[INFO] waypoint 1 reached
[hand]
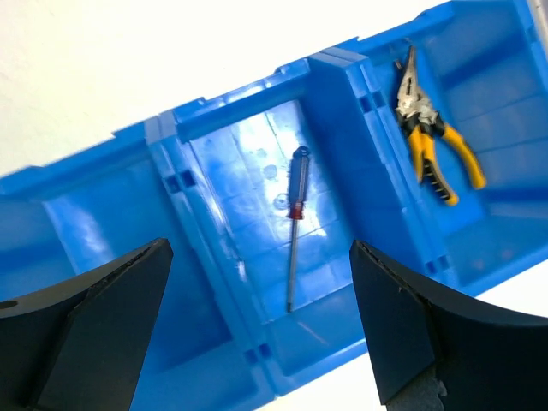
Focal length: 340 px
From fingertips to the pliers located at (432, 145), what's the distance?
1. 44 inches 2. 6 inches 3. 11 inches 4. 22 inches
3
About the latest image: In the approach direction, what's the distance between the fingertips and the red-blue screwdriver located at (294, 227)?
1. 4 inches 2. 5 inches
2
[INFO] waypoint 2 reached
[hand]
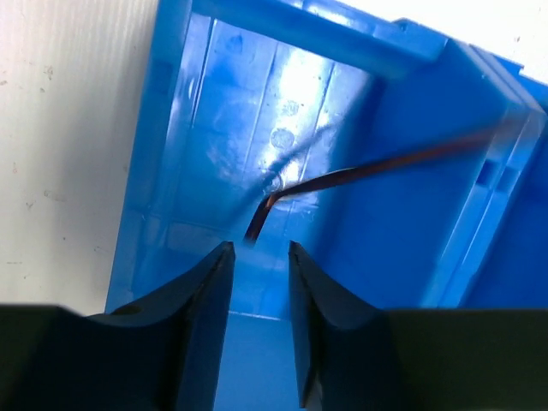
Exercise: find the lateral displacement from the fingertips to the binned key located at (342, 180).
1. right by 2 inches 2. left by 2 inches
1
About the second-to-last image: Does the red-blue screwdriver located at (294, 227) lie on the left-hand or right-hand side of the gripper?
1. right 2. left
1
